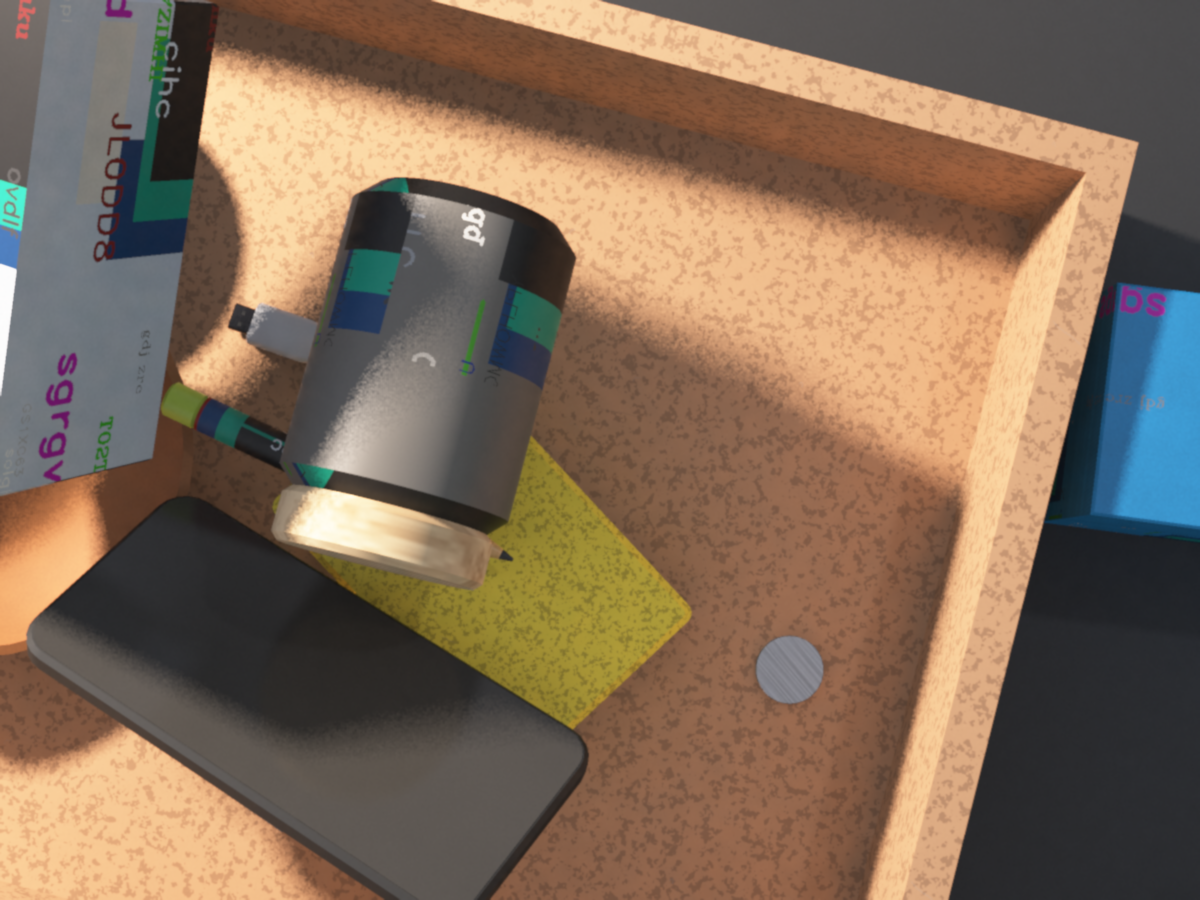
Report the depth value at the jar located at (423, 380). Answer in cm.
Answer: 51.5
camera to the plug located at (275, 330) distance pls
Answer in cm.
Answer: 61.4
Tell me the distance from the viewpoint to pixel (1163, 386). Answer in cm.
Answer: 55.9
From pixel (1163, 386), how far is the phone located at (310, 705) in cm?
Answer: 25.1
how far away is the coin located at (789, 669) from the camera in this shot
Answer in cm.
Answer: 61.3
